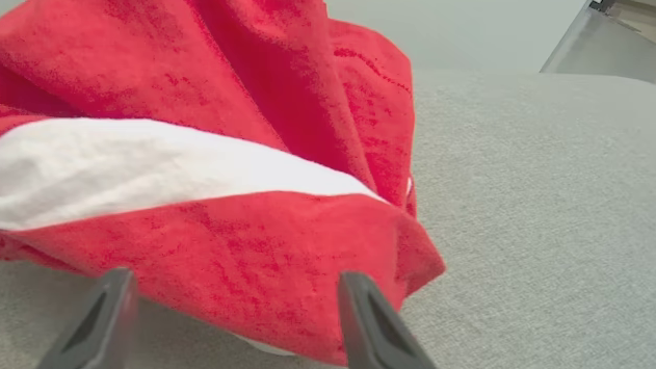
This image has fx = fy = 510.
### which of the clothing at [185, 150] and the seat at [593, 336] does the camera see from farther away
the seat

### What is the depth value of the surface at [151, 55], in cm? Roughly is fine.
about 17 cm

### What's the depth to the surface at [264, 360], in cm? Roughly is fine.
about 20 cm

